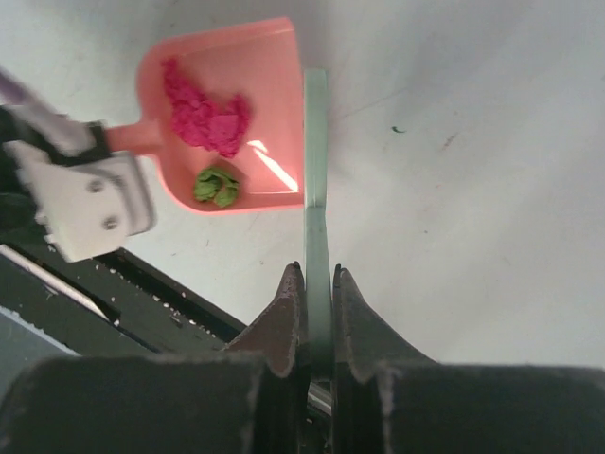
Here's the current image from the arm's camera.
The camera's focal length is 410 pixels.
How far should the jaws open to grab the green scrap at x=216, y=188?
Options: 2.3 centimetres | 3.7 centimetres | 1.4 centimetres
3.7 centimetres

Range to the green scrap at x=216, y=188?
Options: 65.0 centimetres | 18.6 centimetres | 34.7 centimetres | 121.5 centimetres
34.7 centimetres

